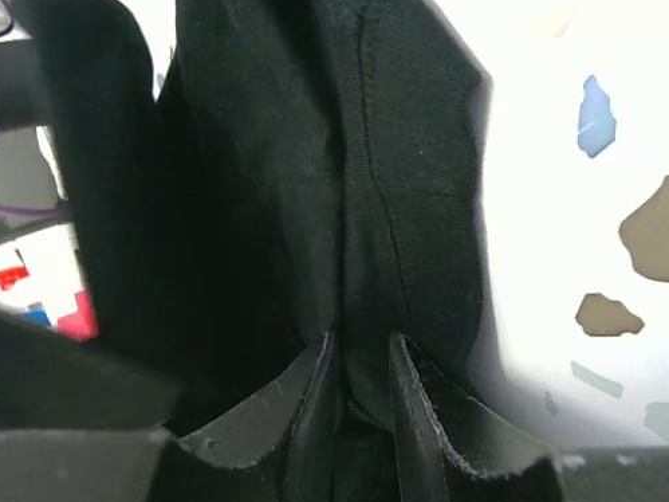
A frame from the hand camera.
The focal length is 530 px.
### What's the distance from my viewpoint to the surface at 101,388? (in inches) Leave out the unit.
5.5

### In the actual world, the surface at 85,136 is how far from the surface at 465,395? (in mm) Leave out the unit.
128

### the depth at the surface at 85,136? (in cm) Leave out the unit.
15.7

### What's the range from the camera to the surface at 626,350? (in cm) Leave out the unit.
8.6

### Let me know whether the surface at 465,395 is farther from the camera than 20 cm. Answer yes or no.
no

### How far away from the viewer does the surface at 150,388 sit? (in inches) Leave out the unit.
5.7

